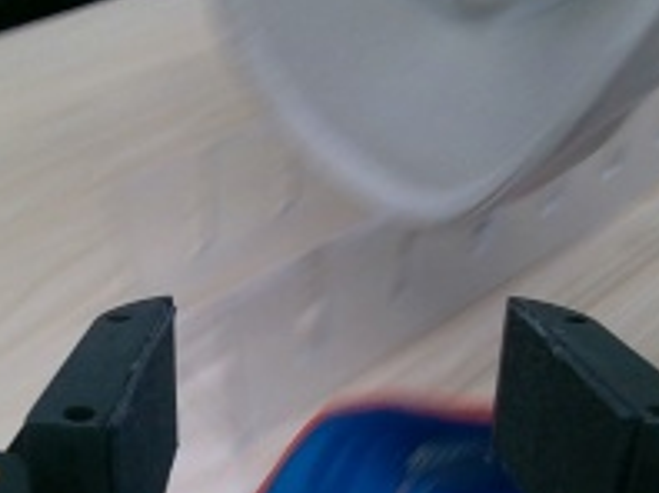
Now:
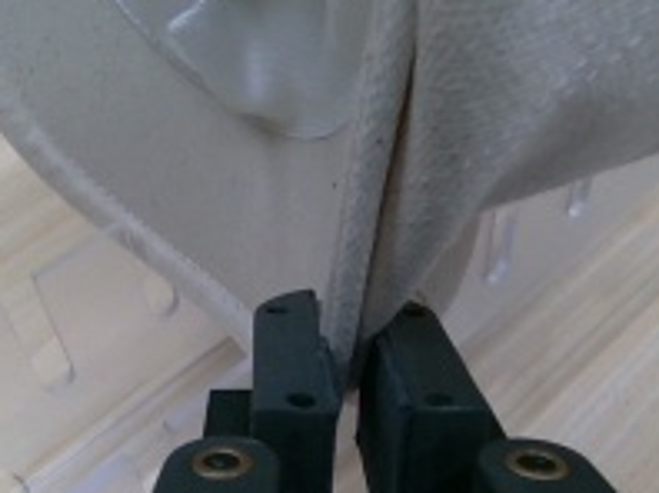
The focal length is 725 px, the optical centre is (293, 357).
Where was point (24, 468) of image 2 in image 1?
hidden
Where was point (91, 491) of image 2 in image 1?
[210, 344]
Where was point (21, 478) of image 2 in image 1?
hidden
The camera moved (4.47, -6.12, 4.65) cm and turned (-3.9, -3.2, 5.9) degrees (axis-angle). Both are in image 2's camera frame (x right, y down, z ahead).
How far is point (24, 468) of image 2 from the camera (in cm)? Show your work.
Same point in image 1: hidden, so can't triangulate
Estimated depth: about 22.8 cm
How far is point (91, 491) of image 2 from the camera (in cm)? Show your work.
Same point in image 1: (210, 344)
Lens distortion: small
Without the rotation = (210, 344) rotated by (3.9, 3.2, -5.9) degrees = (247, 301)
Parallax in y = 301 - 491 = -190 px
Pixels from centre = 301 - 357 = -56 px
Depth = (focal length * move down - pixels from centre * move ahead) / parallax = (725 * (-6.12) - (-56) * 4.65) / (-190) = (-4437 - (-260.4)) / (-190) = -4176.6 / (-190) = 22.0 cm
